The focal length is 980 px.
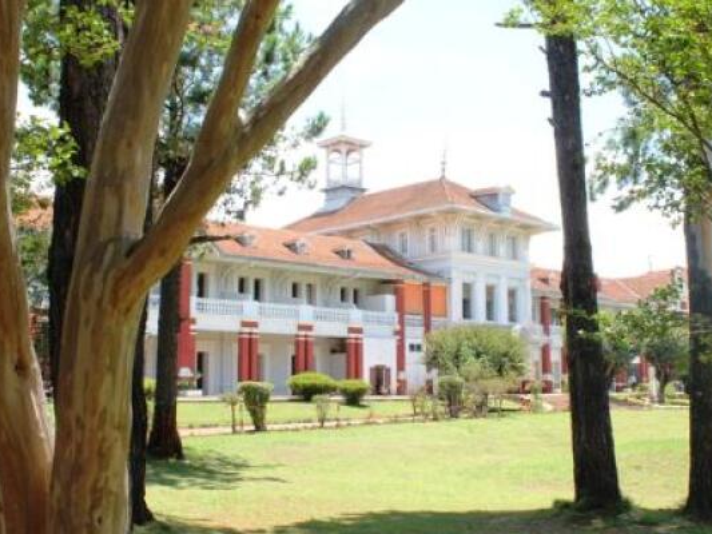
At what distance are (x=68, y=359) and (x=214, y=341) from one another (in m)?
37.5

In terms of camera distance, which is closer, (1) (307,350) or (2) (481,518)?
(2) (481,518)

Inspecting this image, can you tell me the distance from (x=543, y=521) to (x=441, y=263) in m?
39.6

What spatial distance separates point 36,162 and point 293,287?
39.7 meters

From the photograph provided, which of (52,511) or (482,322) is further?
(482,322)

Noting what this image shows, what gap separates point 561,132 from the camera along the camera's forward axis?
36.6 feet

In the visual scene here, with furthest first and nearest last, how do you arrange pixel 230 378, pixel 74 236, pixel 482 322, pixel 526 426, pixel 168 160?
pixel 482 322
pixel 230 378
pixel 526 426
pixel 168 160
pixel 74 236

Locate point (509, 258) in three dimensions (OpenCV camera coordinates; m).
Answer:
(8.37, -0.47, 53.35)

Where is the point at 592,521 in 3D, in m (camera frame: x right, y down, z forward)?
(2.51, 2.70, 10.39)

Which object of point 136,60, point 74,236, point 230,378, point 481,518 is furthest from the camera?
point 230,378

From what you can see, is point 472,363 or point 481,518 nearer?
point 481,518

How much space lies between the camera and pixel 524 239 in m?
54.3

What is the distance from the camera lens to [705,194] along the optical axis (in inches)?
327

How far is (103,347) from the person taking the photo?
4.60 meters

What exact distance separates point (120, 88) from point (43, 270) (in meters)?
15.8

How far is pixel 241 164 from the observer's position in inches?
181

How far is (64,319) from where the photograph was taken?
15.6ft

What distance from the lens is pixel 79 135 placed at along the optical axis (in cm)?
749

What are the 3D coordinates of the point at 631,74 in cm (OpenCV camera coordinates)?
(223, -156, 794)

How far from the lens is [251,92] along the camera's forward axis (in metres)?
16.3

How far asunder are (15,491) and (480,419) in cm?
2507

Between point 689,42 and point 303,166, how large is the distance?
10.2 meters

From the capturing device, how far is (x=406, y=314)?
158ft
